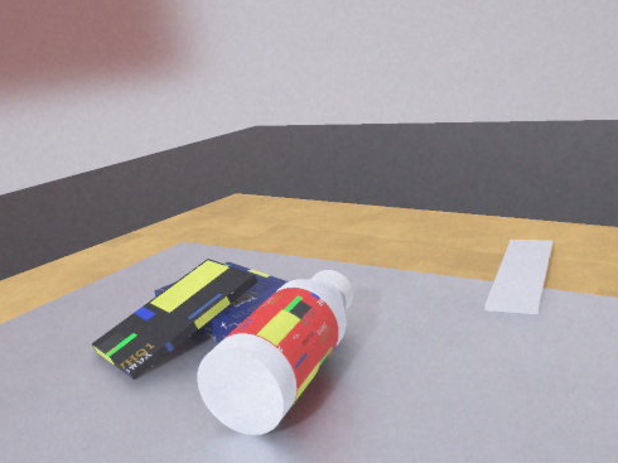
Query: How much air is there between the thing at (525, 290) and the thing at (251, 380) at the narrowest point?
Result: 3.4 in
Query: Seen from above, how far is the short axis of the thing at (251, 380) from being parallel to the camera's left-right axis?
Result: 26°
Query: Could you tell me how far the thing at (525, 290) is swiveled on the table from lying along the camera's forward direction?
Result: 26°
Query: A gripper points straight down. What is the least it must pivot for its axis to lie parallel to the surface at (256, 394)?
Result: 0°
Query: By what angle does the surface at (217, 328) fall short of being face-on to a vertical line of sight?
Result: 89°
